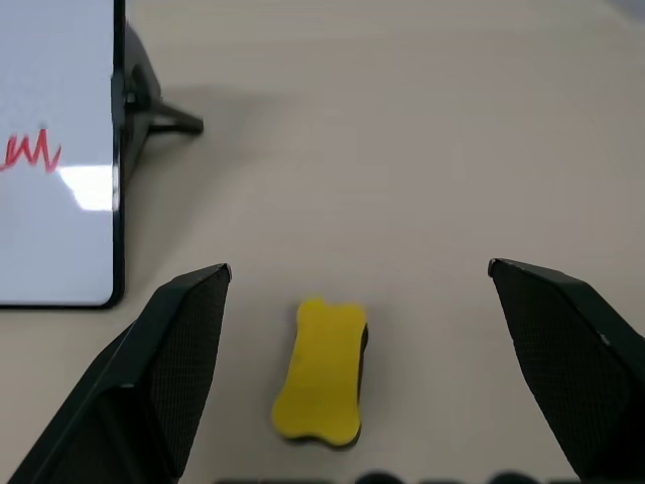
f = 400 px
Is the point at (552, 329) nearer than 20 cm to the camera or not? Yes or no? yes
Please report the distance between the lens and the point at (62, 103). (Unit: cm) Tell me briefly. Along the camera's viewing axis, the point at (62, 103) is 23.1 cm out.
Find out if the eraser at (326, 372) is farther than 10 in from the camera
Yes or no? no
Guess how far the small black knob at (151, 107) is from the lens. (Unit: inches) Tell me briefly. Along the camera's viewing axis, the small black knob at (151, 107) is 9.6 in out.
